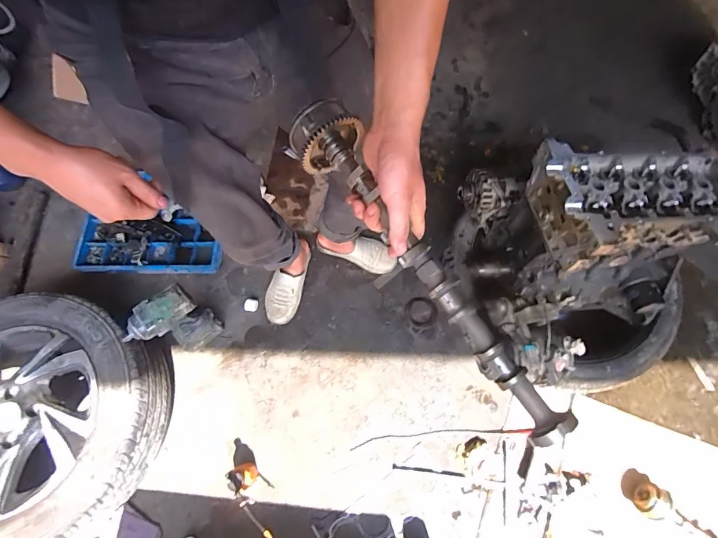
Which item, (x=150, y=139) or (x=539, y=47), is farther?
(x=539, y=47)

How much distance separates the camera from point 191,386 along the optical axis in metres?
1.119

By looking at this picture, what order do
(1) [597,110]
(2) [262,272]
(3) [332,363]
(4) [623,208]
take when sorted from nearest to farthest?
1. (4) [623,208]
2. (3) [332,363]
3. (2) [262,272]
4. (1) [597,110]

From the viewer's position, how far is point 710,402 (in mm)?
1073

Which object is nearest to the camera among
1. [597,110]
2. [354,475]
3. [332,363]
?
[354,475]

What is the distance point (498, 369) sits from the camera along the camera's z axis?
384mm

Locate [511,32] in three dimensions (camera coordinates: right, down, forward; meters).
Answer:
(0.662, -1.030, 1.663)

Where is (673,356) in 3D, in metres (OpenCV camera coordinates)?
(0.951, 0.266, 1.159)

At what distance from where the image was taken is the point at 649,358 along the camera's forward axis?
986 millimetres

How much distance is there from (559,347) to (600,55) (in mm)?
1365

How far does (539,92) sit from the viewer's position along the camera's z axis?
60.26 inches

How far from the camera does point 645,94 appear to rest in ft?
4.645

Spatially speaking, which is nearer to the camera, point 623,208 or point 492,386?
point 623,208

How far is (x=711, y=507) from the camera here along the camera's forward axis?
3.183ft

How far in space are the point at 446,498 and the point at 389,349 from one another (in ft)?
1.368

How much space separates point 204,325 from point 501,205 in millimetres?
870

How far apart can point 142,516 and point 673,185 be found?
1500 mm

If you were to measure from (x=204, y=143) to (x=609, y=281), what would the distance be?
3.191 ft

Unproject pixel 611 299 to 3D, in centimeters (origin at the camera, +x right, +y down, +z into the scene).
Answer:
(68.9, 8.3, 104.4)

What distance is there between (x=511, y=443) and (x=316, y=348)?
60.0cm

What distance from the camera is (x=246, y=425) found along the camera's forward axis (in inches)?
42.75

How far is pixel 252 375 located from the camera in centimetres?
113.8

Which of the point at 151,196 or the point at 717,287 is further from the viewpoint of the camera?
the point at 717,287
